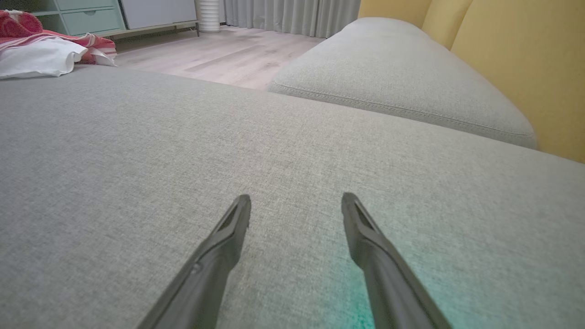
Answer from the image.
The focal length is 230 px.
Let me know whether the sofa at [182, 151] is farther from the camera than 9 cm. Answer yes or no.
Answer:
yes
